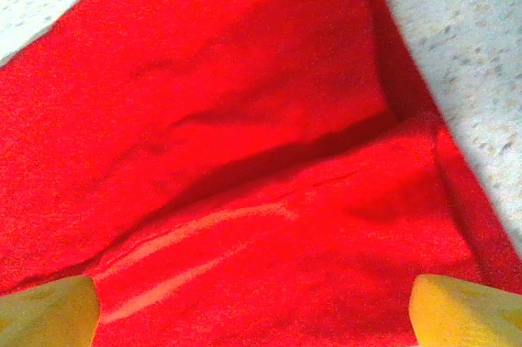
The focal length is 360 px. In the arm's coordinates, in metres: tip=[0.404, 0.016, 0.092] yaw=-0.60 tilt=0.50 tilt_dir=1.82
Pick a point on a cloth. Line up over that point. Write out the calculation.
Cloth: pixel (221, 143)
Spot straight below the gripper: (316, 215)
Error right in the picture ≈ -0.047 m
Error up in the picture ≈ 0.032 m
Picture right, in the arm's axes = (cos(yaw), sin(yaw)) = (cos(-0.60), sin(-0.60)) = (0.825, -0.565)
Picture up, in the arm's axes = (-sin(yaw), cos(yaw)) = (0.565, 0.825)
Move = error right × picture right + error up × picture up = -0.047 × (0.825, -0.565) + 0.032 × (0.565, 0.825) = (-0.021, 0.053) m
Goal = tip + move = (0.404, 0.016) + (-0.021, 0.053) = (0.383, 0.069) m
Length of the move = √((-0.021)² + 0.053²) = 0.057 m
Lined up before the move (within 0.02 m)? 0.057 ≥ 0.02, so no
